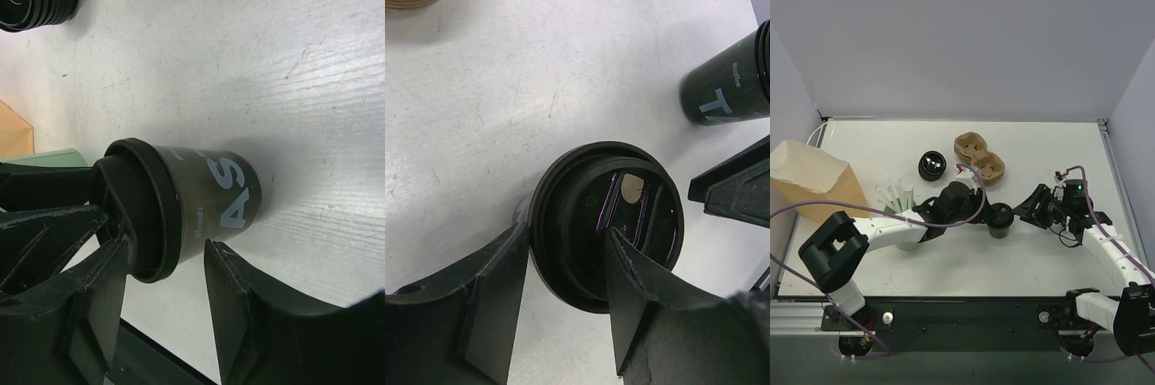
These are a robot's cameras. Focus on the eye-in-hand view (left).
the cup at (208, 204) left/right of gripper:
right
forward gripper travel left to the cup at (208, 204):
0.028 meters
